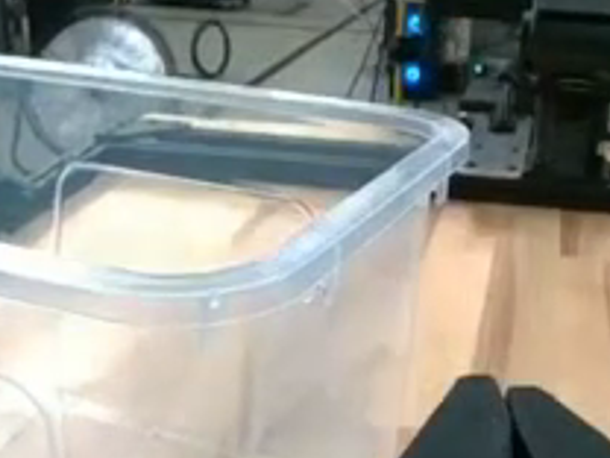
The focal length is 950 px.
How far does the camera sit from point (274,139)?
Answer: Roughly 0.394 meters
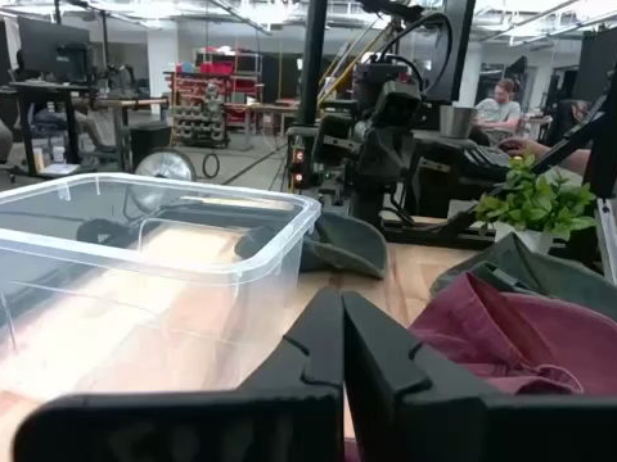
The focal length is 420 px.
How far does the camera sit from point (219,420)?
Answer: Roughly 0.036 meters
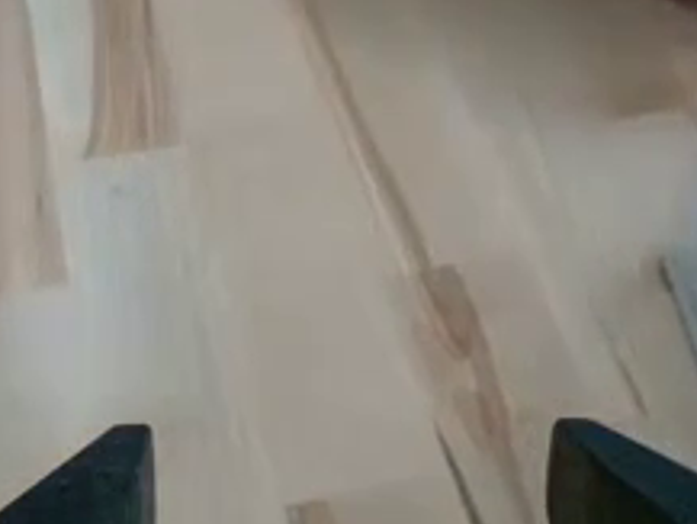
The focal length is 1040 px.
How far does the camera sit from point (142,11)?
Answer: Roughly 0.376 meters
